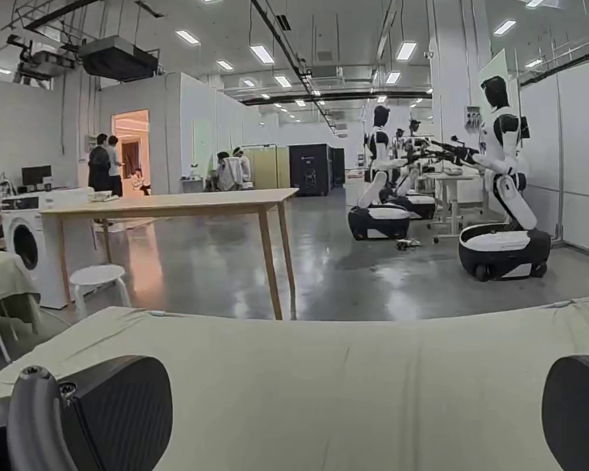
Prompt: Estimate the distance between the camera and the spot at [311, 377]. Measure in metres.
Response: 0.68 m

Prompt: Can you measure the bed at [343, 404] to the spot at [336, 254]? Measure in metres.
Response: 2.80 m

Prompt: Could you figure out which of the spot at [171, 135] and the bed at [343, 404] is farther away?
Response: The spot at [171, 135]

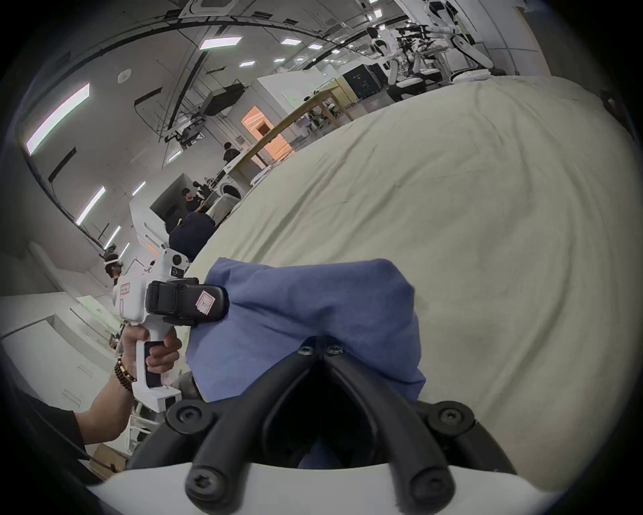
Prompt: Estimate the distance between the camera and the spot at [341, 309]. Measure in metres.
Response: 0.11 m

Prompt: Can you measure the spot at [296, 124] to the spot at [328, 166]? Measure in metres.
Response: 7.07 m

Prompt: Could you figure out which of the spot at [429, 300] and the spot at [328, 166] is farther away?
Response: The spot at [328, 166]

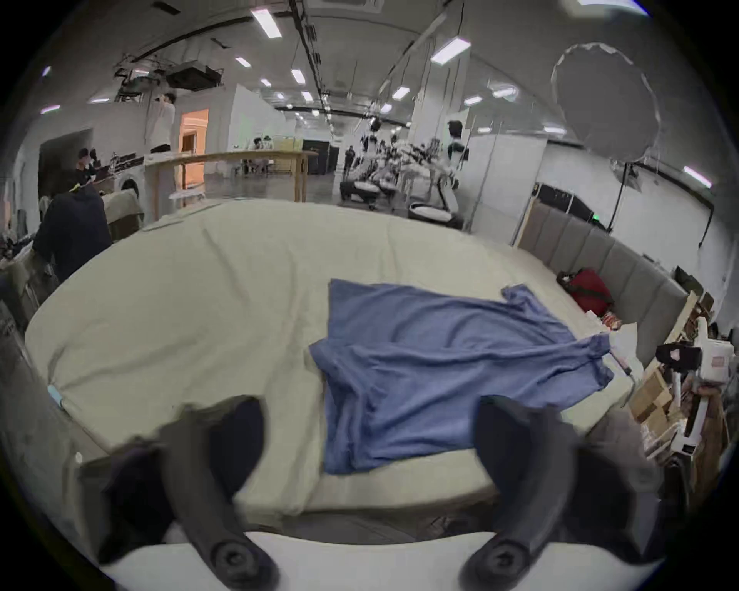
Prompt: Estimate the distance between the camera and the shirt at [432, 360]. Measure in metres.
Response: 0.28 m

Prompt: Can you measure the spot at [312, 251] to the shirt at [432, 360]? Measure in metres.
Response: 0.39 m

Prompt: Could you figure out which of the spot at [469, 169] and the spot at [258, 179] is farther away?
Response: The spot at [258, 179]

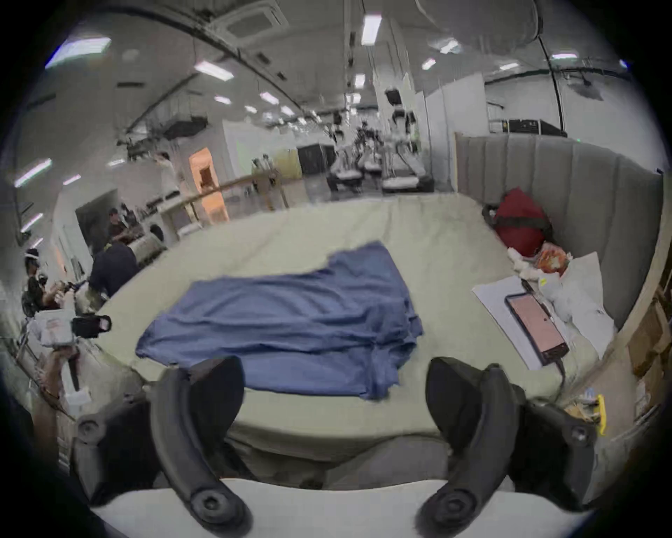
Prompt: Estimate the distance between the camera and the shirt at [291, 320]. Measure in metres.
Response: 0.36 m

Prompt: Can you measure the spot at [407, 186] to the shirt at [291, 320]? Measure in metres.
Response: 2.40 m

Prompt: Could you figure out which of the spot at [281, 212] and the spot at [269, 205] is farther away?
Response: The spot at [269, 205]

